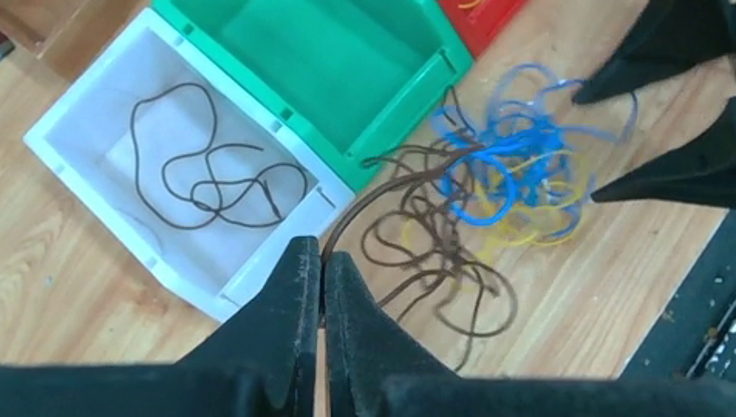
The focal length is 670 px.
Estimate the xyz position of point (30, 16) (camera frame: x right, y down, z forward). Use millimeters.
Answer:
(-273, -155, 513)

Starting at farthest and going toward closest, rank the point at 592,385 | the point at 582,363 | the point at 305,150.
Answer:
the point at 582,363, the point at 305,150, the point at 592,385

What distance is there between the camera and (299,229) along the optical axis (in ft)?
1.424

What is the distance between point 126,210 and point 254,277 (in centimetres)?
10.2

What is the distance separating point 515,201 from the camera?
46.6cm

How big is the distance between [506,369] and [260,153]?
0.738 feet

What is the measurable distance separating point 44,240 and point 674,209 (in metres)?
0.449

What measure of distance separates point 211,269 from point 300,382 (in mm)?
410

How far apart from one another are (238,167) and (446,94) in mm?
157

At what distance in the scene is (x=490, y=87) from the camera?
481 mm

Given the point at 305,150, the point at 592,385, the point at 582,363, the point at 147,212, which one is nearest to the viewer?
the point at 592,385

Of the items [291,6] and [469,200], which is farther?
[291,6]

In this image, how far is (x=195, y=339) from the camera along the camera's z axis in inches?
18.40

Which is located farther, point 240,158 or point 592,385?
point 240,158

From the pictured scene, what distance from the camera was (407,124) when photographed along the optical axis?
0.446 metres

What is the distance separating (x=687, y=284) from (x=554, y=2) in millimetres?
217

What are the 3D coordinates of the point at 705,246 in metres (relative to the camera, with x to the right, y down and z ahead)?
(0.221, 0.024, 0.453)

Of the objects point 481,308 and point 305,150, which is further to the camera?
point 481,308

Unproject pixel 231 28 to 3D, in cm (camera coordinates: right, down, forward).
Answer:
(-10.5, -13.8, 50.0)

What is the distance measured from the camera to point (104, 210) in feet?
1.328

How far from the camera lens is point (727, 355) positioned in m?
0.442

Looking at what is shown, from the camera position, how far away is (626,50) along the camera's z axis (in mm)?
336

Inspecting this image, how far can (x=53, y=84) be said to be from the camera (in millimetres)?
507
